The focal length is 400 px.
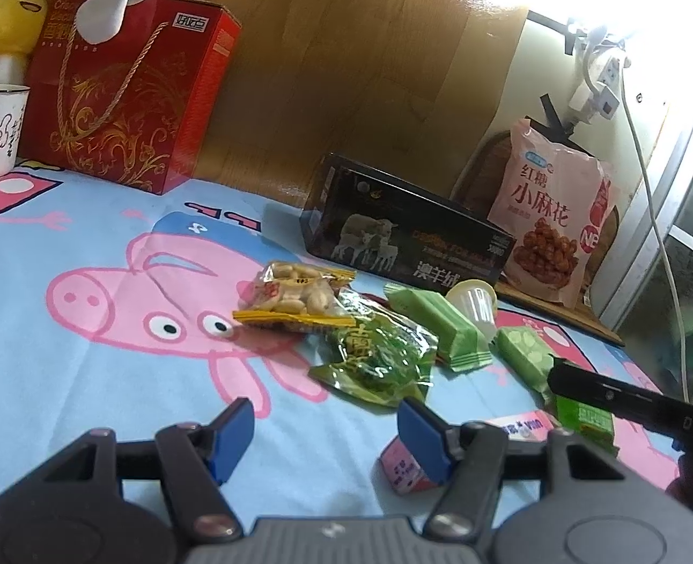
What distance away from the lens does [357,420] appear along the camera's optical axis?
0.188 metres

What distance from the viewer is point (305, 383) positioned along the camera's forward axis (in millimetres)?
198

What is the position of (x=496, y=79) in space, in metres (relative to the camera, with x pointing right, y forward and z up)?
(0.208, 0.477, 0.284)

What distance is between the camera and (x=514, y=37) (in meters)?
0.456

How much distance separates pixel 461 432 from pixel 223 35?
401 mm

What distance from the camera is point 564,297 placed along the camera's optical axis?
1.842 ft

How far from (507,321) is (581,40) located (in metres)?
0.488

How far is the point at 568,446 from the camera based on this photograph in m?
0.080

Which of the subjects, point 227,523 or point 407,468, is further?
point 407,468

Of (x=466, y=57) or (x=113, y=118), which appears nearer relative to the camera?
(x=113, y=118)

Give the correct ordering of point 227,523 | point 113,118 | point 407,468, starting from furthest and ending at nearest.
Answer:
point 113,118
point 407,468
point 227,523

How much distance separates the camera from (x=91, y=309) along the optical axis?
177 mm

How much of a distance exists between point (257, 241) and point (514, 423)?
9.63 inches

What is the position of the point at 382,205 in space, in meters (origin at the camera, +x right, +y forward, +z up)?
(0.032, 0.349, 0.067)

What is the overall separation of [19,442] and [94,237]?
0.173m

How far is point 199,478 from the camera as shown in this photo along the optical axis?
70 mm

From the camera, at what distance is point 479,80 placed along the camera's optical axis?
0.474 m

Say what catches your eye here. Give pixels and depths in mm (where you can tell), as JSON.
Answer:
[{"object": "white jelly cup", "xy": [472, 304], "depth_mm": 315}, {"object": "open black box", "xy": [403, 242], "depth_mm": 367}, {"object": "pink milk carton", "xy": [408, 468]}, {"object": "green pickle packet", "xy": [376, 360], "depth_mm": 215}, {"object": "peanut packet", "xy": [296, 296], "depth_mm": 227}, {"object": "red gift box", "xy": [125, 89], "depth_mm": 311}]
